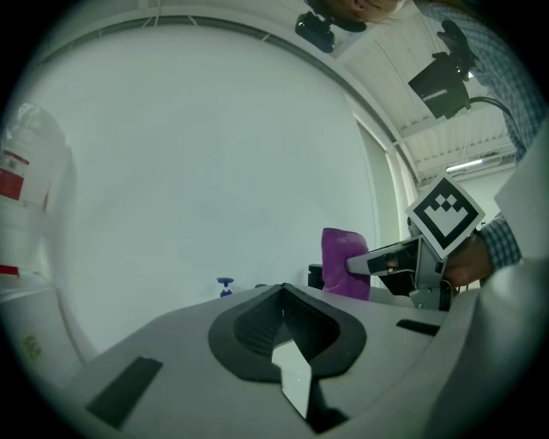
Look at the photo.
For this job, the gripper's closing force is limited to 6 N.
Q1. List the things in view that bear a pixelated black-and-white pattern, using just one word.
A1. Marker

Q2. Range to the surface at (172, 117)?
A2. 28.5 centimetres.

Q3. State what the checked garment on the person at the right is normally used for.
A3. It is worn to cover the upper body.

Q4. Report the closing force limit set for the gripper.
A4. The closing force limit is 6 N.

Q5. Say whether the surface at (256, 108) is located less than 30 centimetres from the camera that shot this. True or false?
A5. False.

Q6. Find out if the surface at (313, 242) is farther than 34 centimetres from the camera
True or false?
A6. True.

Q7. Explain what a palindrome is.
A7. A palindrome is a word or phrase that reads the same backwards as forwards.

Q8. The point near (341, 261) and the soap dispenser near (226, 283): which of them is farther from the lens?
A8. The soap dispenser.

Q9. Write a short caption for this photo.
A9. Gripper holding a soft-looking purple object

